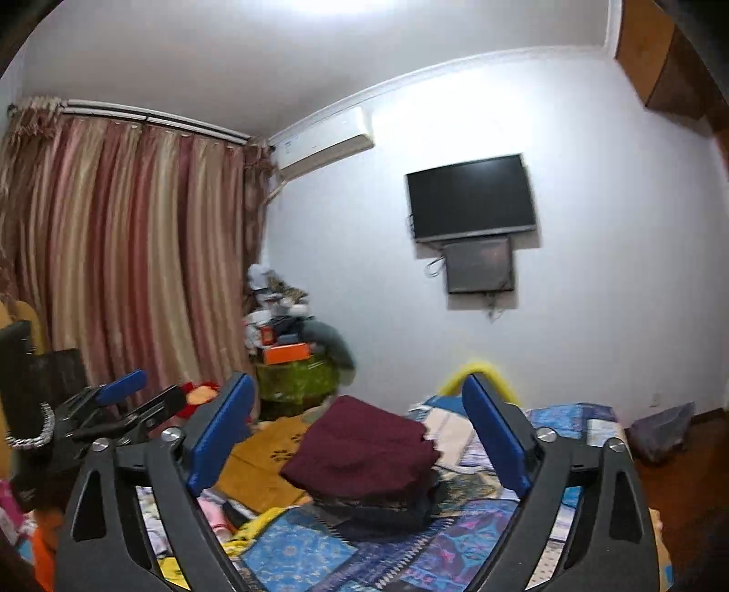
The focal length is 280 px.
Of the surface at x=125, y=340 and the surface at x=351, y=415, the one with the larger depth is the surface at x=125, y=340.
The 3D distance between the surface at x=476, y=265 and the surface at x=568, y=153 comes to three feet.
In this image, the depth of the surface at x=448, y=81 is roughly five feet.
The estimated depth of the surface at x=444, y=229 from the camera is five feet.
